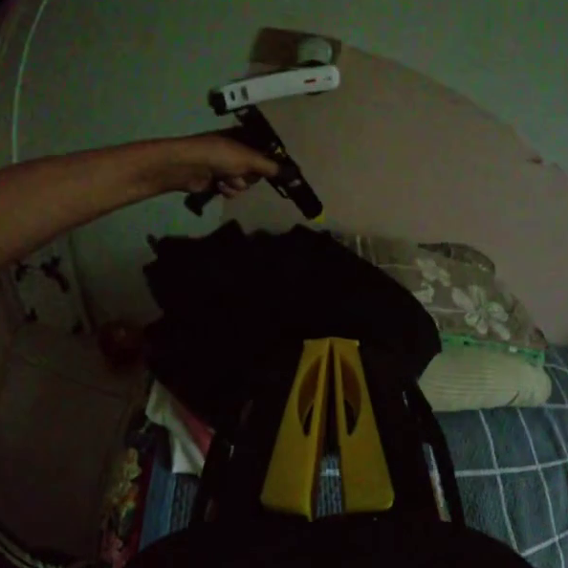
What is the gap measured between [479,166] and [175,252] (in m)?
0.800

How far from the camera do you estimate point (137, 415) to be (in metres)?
0.453

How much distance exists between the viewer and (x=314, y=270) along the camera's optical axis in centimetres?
45.2

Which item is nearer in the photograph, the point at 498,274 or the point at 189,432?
the point at 189,432

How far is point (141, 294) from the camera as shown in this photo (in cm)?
118.4

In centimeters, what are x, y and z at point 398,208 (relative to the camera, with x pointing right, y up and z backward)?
(32.9, 23.7, -75.4)

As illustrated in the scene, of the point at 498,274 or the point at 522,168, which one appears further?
the point at 498,274

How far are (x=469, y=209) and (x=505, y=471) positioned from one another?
771mm

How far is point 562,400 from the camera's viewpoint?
0.587m

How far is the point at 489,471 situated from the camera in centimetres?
39.4

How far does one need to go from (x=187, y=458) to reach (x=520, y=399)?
814 mm

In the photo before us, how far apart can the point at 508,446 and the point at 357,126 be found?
0.944m

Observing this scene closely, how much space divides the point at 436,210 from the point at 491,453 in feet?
2.343

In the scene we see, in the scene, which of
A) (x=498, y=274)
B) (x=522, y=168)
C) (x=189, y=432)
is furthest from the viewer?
(x=498, y=274)

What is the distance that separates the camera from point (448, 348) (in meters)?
0.505

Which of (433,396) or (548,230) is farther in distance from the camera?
(548,230)

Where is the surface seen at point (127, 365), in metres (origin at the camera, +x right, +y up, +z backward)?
(-0.829, -0.371, -1.259)

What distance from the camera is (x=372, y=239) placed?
2.494 feet

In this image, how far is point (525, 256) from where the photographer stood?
741 mm

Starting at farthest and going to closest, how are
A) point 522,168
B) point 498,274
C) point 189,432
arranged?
1. point 498,274
2. point 522,168
3. point 189,432

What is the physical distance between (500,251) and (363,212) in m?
0.524

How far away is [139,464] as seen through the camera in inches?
14.82

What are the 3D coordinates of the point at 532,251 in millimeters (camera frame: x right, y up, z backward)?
(890, 176, -721)
